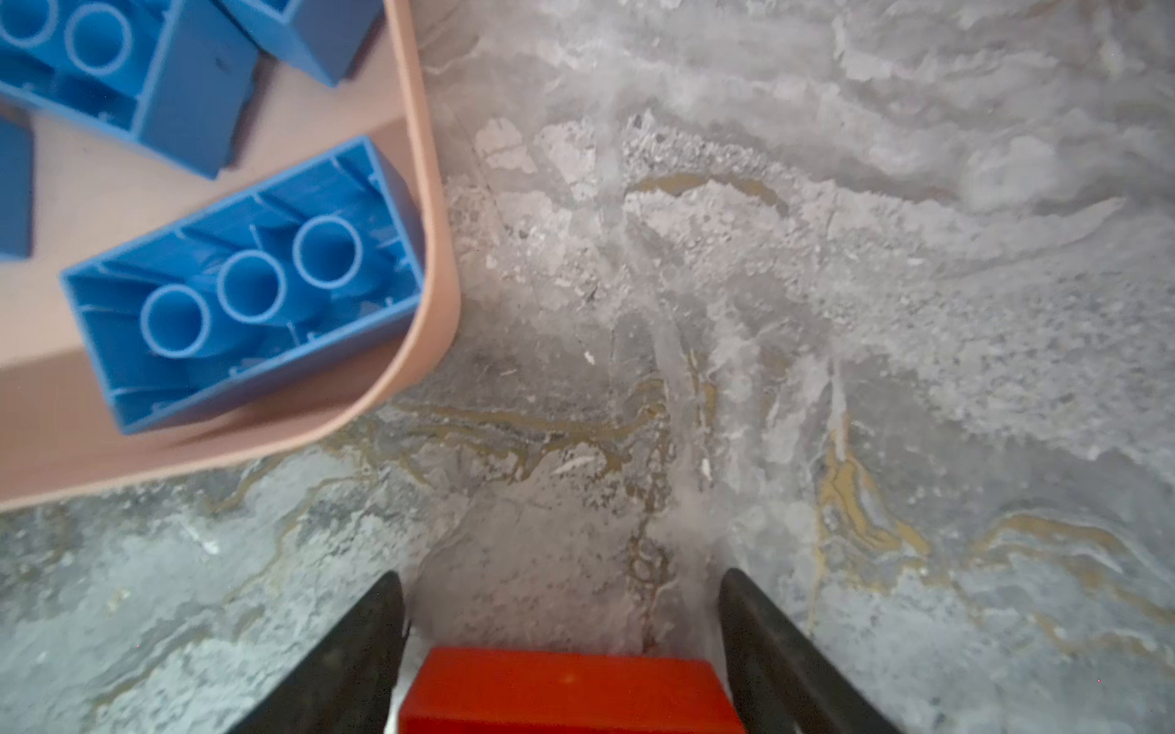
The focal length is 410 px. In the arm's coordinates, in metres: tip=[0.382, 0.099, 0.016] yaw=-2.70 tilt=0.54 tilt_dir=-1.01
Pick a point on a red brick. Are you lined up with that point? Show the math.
Red brick: at (573, 690)
Going straight down, the gripper lands at: (555, 585)
Gap right in the picture ≈ 0.005 m
Gap up in the picture ≈ -0.012 m
Picture right, in the arm's axes = (cos(yaw), sin(yaw)) = (cos(-2.70), sin(-2.70)) = (-0.904, -0.427)
Picture up, in the arm's axes = (-sin(yaw), cos(yaw)) = (0.427, -0.904)
Move = gap right × picture right + gap up × picture up = 0.005 × (-0.904, -0.427) + (-0.012) × (0.427, -0.904) = (-0.010, 0.009) m
Goal = tip + move = (0.382, 0.099) + (-0.010, 0.009) = (0.372, 0.108) m
Length of the move = √((-0.010)² + 0.009²) = 0.013 m
Lined up (within 0.02 m)? 0.013 < 0.02, so yes
